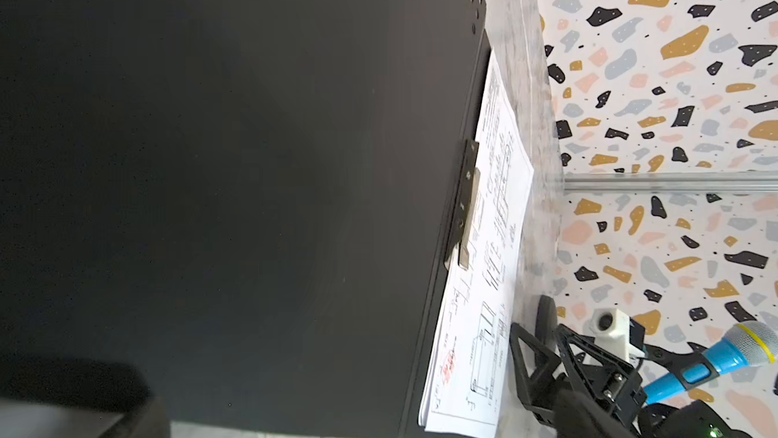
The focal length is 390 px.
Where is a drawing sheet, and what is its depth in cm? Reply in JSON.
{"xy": [461, 400], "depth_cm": 31.0}
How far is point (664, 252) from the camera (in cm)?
78.2
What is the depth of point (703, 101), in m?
0.65
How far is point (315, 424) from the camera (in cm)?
15.4
